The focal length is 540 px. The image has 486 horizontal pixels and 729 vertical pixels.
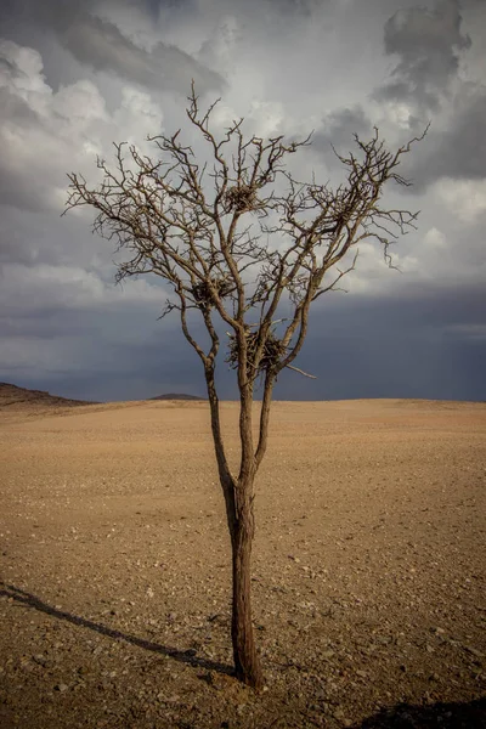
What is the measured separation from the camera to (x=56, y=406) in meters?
57.6

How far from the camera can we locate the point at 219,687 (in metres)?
5.70

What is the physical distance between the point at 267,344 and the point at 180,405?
44242 millimetres

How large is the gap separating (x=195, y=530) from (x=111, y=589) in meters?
3.51

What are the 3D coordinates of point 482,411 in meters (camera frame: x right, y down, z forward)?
(20.00, 3.90, 45.41)

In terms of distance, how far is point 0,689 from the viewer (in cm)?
570

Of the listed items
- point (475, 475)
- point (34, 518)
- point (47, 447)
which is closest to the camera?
point (34, 518)

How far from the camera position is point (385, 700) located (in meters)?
5.58

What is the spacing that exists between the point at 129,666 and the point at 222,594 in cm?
236

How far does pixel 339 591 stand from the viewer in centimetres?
847

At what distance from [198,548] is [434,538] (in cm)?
483

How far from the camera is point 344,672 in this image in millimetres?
6039

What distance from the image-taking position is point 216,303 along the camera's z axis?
557 centimetres

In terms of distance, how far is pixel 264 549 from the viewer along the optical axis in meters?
10.6

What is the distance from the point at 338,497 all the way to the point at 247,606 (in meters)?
9.65

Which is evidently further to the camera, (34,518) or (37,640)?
(34,518)

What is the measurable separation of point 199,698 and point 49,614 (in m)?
3.15

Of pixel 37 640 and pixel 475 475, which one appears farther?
pixel 475 475

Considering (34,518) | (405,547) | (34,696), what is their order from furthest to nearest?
(34,518) → (405,547) → (34,696)

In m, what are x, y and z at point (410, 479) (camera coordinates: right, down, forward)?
(5.23, 3.59, 17.05)

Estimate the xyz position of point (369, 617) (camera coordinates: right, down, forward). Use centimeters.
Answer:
(175, 350, 752)

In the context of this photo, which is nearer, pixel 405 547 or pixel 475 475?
pixel 405 547

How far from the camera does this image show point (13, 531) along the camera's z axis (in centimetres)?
1185
